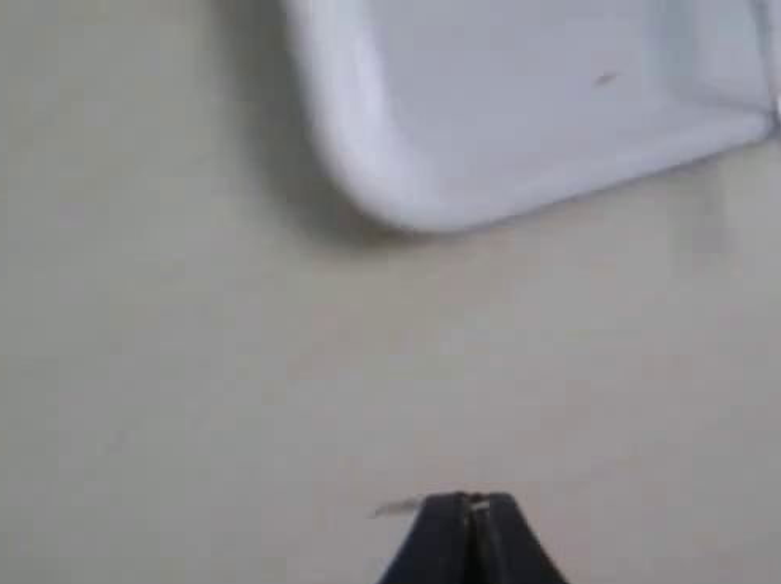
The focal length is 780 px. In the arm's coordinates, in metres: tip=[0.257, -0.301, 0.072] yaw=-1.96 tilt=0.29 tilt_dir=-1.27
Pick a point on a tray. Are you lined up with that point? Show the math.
Tray: at (476, 111)
Going straight down, the gripper lands at: (393, 409)
Offset right in the image ~ 0.022 m
Offset up in the image ~ 0.076 m
Image right, in the arm's axes = (cos(yaw), sin(yaw)) = (cos(-1.96), sin(-1.96)) = (-0.379, -0.925)
Image up, in the arm's axes = (-sin(yaw), cos(yaw)) = (0.925, -0.379)
Move = offset right * image right + offset up * image up = 0.022 * (-0.379, -0.925) + 0.076 * (0.925, -0.379) = (0.062, -0.049) m
Target = tip + move = (0.257, -0.301) + (0.062, -0.049) = (0.319, -0.350) m
Length of the move = sqrt(0.062**2 + (-0.049)**2) = 0.079 m
Lined up (within 0.02 m)? 0.079 >= 0.02, so no
